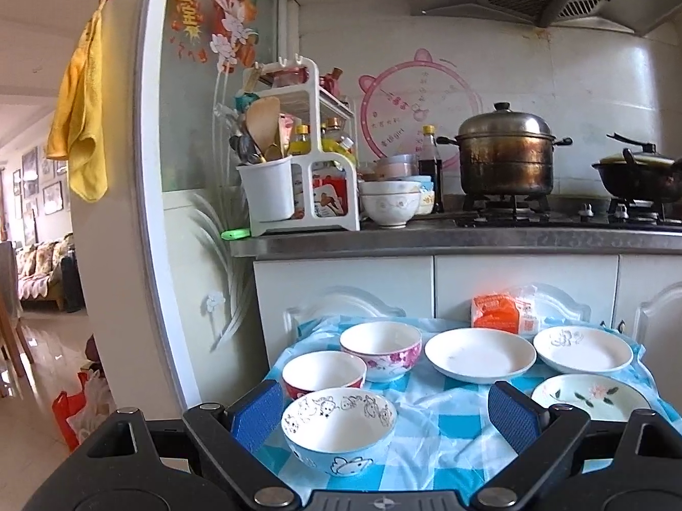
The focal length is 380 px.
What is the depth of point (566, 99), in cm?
110.3
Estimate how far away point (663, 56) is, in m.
0.97
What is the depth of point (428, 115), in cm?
119.0
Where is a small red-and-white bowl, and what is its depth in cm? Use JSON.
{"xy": [402, 354], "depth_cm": 55.8}
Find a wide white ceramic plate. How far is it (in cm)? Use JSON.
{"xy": [465, 354], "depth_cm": 65.2}
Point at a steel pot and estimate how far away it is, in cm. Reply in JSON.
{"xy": [504, 146], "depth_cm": 85.4}
